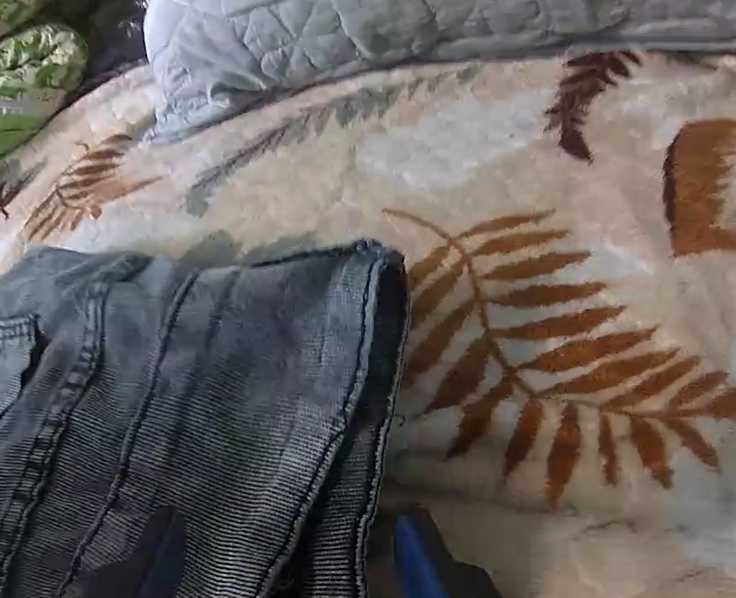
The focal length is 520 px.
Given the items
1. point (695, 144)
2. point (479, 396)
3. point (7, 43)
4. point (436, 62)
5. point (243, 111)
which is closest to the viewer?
point (479, 396)

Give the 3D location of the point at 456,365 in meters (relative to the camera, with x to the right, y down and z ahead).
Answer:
(0.033, 0.024, 0.190)

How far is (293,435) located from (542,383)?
0.091 metres

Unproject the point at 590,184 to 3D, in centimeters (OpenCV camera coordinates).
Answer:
(11.5, -6.2, 24.3)

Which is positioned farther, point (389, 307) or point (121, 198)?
point (121, 198)

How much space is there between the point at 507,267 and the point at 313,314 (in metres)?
0.098

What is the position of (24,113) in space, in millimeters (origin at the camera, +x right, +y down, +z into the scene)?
(-355, -220, 441)

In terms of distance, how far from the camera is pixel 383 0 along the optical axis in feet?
1.012

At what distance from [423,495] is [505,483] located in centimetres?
2.7

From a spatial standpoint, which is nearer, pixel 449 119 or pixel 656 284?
pixel 656 284

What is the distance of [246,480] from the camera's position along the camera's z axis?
13.0 cm

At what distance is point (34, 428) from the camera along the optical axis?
146mm

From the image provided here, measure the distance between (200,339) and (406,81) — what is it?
0.866ft

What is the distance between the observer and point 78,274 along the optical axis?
7.50 inches

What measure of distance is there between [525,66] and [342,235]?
0.197m

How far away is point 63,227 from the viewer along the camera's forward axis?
34.3 centimetres

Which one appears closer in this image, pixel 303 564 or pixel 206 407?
pixel 303 564

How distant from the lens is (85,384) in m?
0.155

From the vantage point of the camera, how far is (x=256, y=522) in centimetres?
12.1

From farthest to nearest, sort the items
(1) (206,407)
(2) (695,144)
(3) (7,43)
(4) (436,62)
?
1. (3) (7,43)
2. (4) (436,62)
3. (2) (695,144)
4. (1) (206,407)

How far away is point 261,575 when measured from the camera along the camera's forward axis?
11.0 cm

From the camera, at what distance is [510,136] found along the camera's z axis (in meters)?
0.281

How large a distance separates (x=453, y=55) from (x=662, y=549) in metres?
0.331
